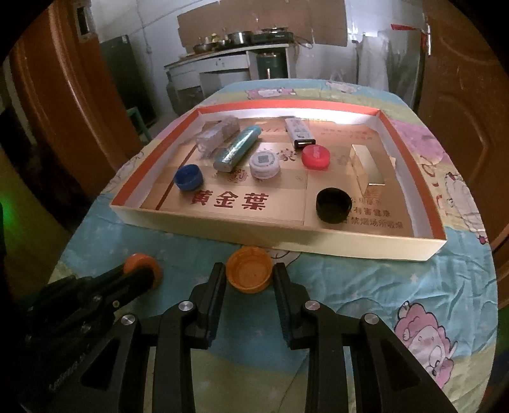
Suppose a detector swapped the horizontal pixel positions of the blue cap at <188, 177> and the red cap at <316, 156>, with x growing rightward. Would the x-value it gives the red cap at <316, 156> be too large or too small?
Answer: too small
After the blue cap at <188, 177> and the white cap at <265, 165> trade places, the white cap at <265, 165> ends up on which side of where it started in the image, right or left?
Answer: left
